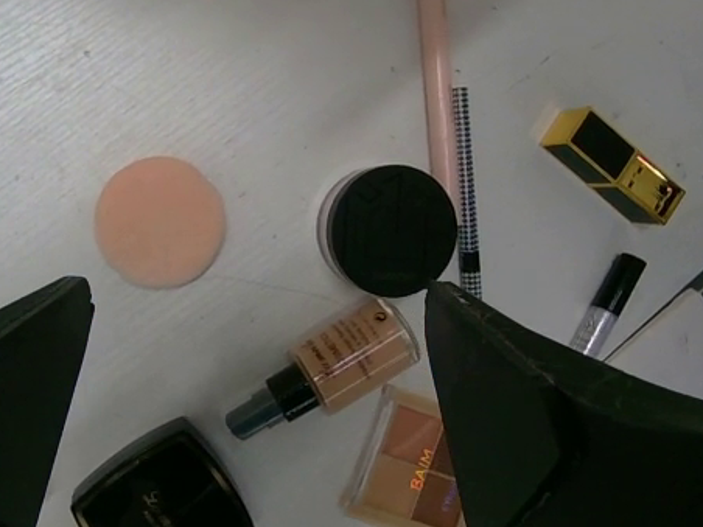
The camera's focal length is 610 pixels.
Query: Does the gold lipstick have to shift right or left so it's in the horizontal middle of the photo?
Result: left
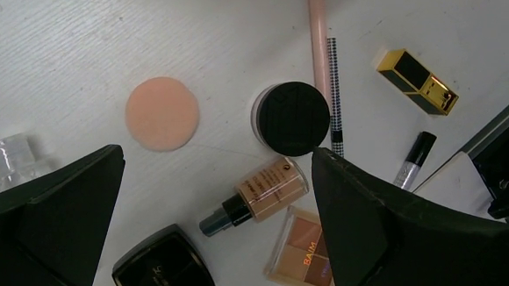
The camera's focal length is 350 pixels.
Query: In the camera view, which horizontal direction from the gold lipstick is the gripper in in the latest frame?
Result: left
